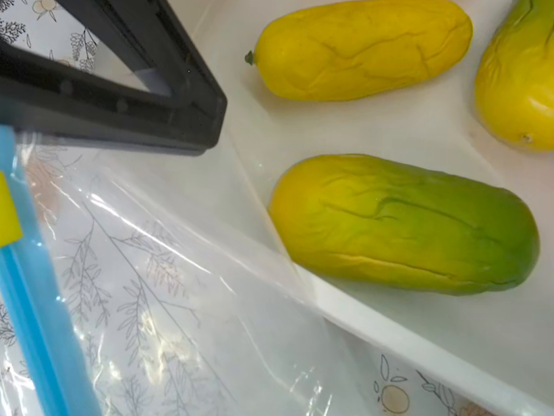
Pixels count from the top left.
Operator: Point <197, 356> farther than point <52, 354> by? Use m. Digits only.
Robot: 0.127
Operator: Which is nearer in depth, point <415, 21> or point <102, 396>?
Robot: point <102, 396>
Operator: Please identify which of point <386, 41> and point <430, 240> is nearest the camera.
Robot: point <430, 240>
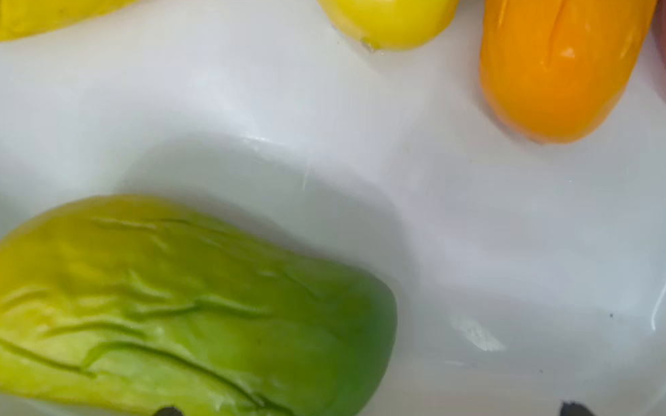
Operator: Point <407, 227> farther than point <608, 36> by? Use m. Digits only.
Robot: 0.048
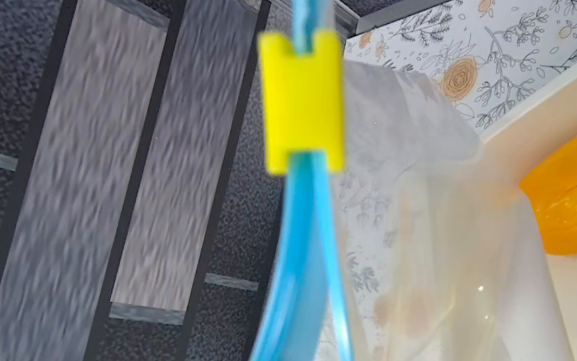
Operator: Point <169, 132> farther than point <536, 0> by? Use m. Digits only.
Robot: 0.162
